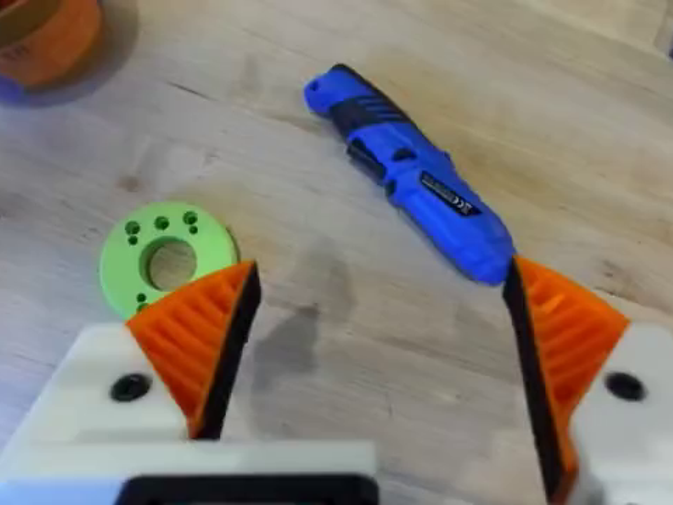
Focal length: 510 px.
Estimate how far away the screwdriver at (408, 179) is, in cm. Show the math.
Real size ≈ 5.2 cm
Edge pixels: (388, 199), (440, 150)
Size in the image = sqrt((440 - 388)^2 + (199 - 150)^2) = 71 px
Depth = focal length * real size / size in the image = 510 * 5.2 / 71 = 37.4 cm
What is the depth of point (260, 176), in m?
0.393
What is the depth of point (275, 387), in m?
0.362
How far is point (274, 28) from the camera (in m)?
0.420
